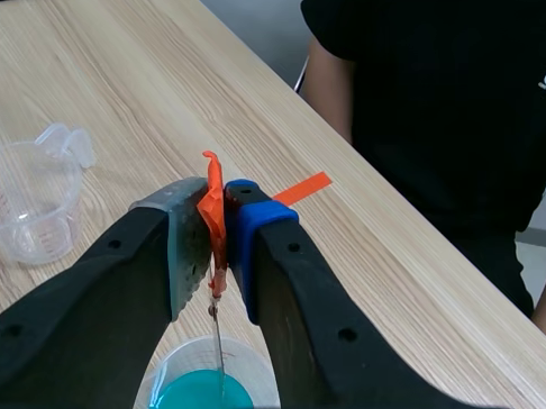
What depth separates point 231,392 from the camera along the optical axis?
0.352 m

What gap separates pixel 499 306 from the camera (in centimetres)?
48.0

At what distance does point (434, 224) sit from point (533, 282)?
85.9cm

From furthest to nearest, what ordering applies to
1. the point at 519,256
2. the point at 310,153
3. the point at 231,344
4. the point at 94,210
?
the point at 519,256
the point at 310,153
the point at 94,210
the point at 231,344

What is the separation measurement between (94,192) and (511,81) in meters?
0.495

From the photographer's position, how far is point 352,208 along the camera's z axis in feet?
1.713

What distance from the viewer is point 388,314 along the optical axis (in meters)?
0.452

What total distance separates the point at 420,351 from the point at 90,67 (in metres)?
0.530

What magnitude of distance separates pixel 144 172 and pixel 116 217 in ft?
0.218

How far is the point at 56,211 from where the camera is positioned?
1.175 ft

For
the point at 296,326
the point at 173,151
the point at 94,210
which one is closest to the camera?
the point at 296,326

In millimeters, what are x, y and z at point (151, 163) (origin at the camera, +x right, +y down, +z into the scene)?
(-142, -48, 507)

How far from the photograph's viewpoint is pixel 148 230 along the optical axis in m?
0.093

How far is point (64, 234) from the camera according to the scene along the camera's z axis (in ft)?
1.299

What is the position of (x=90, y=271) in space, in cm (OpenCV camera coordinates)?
(-3.2, 1.2, 7.7)

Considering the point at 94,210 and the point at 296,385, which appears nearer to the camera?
the point at 296,385

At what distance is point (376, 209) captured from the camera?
1.731 feet

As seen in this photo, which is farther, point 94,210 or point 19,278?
point 94,210

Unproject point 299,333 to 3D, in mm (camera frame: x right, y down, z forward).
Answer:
(4, 21, 72)

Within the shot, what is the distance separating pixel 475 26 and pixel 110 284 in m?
0.548

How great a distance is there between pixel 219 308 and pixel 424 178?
1.291 feet

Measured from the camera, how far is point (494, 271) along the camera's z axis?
70.6 centimetres
